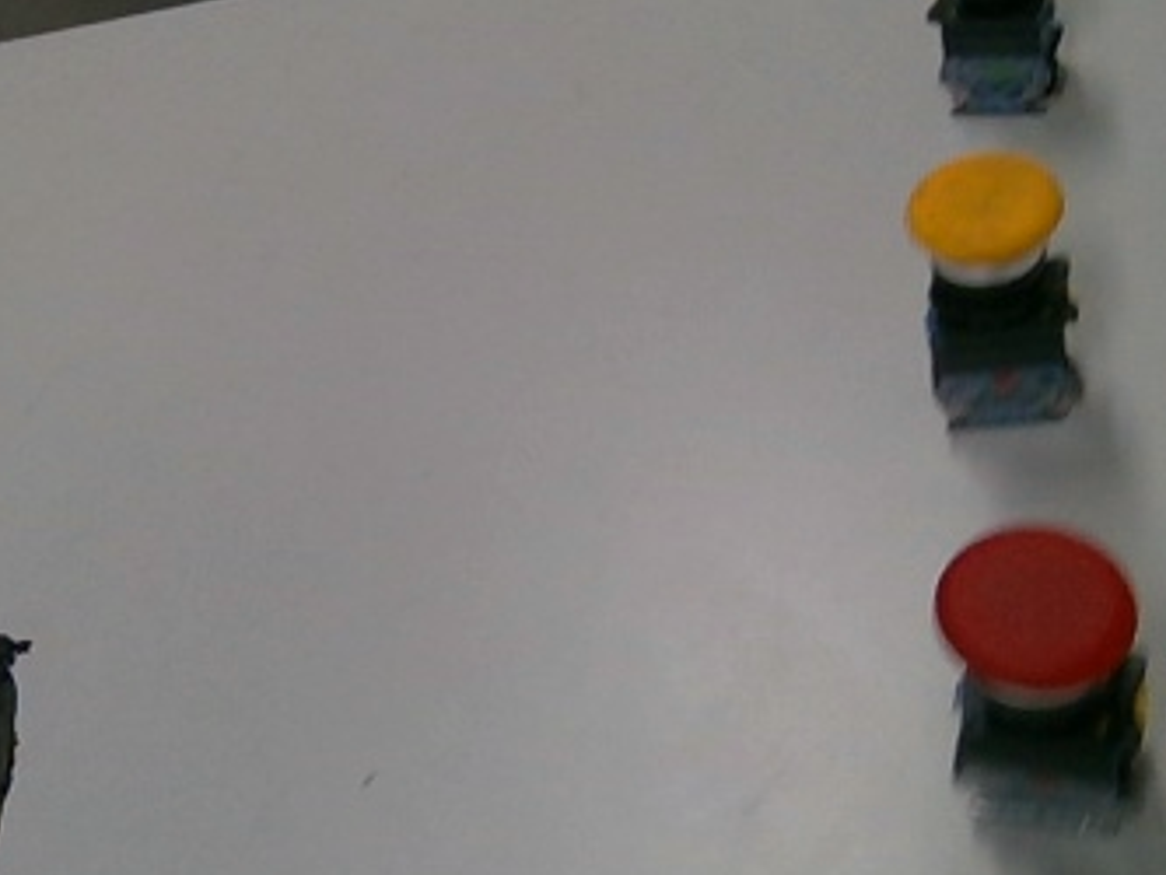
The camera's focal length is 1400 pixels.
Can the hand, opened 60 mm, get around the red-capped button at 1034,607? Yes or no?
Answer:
yes
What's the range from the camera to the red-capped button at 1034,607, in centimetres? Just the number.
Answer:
28.3
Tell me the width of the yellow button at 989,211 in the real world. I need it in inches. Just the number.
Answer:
1.5
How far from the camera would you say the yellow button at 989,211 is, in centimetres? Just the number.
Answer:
36.3
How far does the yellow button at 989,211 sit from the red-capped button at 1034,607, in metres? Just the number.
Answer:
0.122
